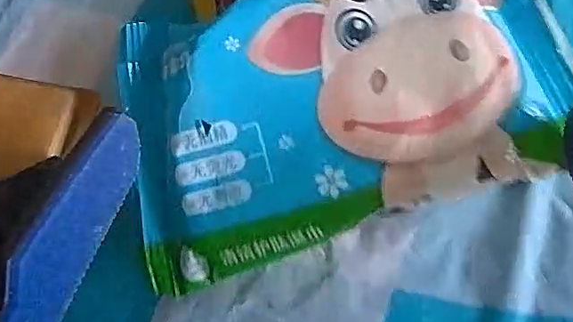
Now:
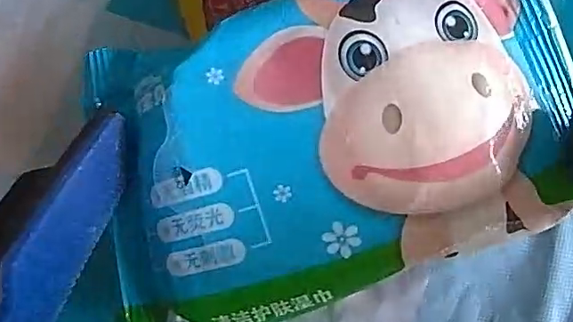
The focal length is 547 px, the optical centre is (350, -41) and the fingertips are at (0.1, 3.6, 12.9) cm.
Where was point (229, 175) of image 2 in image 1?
[242, 127]
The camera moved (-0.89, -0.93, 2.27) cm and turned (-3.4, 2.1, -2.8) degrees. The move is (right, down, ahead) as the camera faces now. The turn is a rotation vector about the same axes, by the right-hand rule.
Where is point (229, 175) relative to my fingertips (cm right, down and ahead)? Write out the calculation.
Same point in image 1: (242, 127)
Lens distortion: significant, but it mostly cancels in the depth
Corrected for the turn = (242, 127) rotated by (3.4, -2.1, 2.8) degrees = (216, 87)
Disparity in y = 87 − 175 = -88 px
Pixels from centre = 87 − (-41) = 128 px
Depth = (focal length × move down − pixels from centre × move ahead) / disparity = (547 × (-0.93) − 128 × 2.27) / (-88) = (-508.71 − 290.56) / (-88) = -799.27 / (-88) = 9.1 cm
Right of the camera ≈ -2.2 cm
Down from the camera ≈ 3.9 cm
Offset = (right, down, depth) − fingertips = (-2.2, 3.9, 9.1) − (0.1, 3.6, 12.9) = (-2.3, 0.3, -3.8) cm
Would closing now pinch that exact spot? maybe
